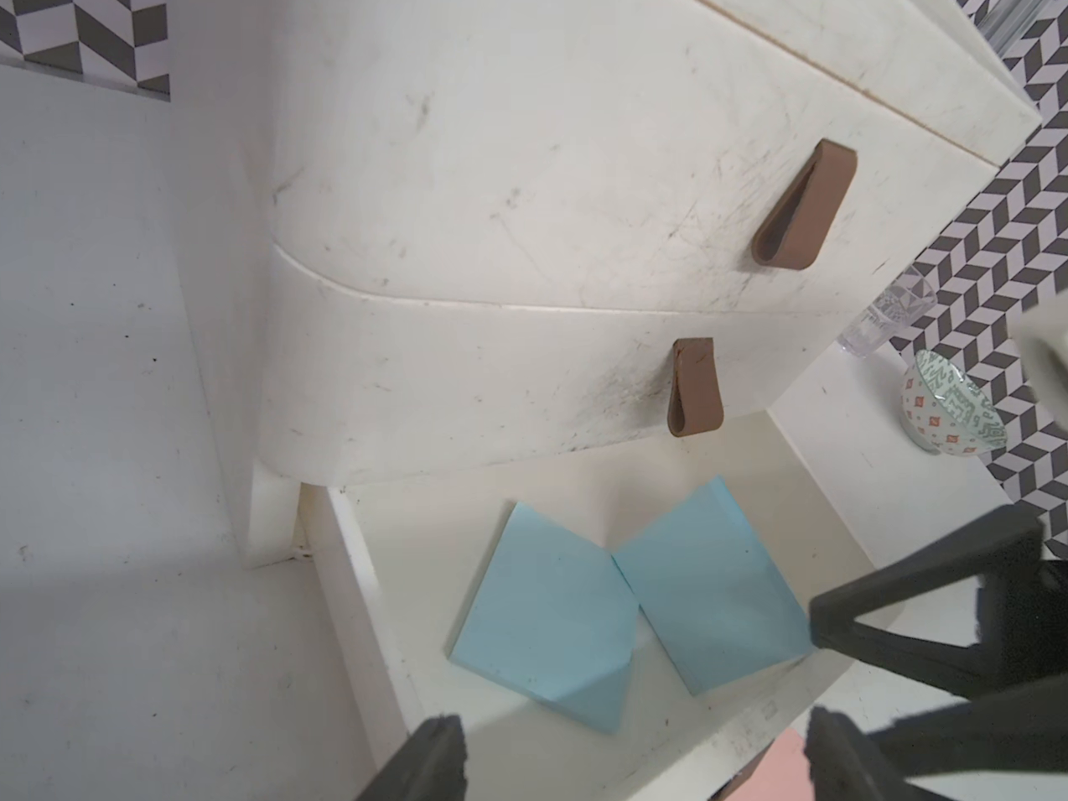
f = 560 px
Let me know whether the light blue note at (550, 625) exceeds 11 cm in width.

no

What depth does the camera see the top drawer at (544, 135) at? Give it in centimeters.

approx. 11.5 cm

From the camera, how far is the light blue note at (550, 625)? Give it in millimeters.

approx. 267 mm

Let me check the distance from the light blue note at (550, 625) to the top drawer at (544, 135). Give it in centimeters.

approx. 21.4 cm

